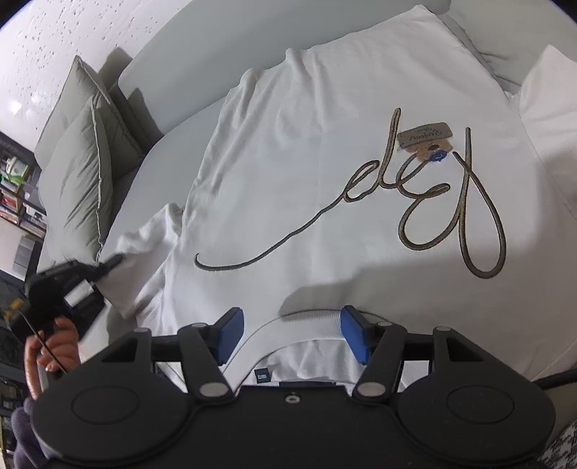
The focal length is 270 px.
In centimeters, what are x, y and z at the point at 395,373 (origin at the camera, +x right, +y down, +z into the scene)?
(2.6, 3.3, 6.3)

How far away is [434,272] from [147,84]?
783 mm

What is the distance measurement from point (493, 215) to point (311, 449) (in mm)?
192

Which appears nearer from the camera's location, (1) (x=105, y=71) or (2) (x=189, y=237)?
(2) (x=189, y=237)

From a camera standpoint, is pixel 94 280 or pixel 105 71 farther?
pixel 105 71

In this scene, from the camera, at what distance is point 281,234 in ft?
0.811

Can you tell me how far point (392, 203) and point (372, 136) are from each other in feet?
0.297

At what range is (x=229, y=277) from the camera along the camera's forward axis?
0.853 ft

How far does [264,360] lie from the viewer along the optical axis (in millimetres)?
198

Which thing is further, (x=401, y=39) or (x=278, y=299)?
(x=401, y=39)

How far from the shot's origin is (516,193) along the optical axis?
151mm

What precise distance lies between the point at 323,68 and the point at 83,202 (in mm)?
681

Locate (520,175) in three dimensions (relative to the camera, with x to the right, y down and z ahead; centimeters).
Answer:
(18.3, -6.1, 15.5)

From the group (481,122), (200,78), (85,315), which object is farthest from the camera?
(200,78)

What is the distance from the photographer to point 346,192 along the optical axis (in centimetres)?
23.2

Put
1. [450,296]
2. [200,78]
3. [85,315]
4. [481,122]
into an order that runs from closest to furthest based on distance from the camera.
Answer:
[450,296]
[481,122]
[85,315]
[200,78]

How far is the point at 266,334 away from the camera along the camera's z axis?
20.9 centimetres

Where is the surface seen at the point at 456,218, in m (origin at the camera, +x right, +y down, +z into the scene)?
(0.116, -0.024, 0.169)

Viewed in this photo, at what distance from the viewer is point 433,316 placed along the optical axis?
151mm

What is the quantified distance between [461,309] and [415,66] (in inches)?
12.07

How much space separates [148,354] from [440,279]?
16.8 cm

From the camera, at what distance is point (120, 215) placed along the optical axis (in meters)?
0.571

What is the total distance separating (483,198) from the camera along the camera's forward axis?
0.540 ft
